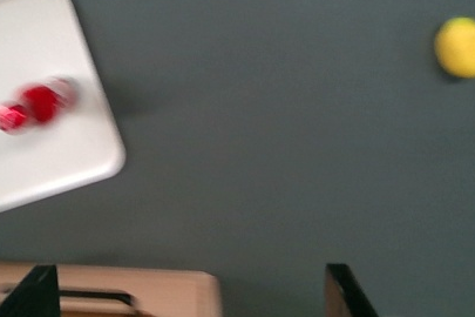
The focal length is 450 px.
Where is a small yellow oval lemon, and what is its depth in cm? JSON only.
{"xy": [463, 40], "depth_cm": 56.4}
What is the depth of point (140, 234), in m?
0.615
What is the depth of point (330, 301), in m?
0.125
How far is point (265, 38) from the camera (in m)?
0.581
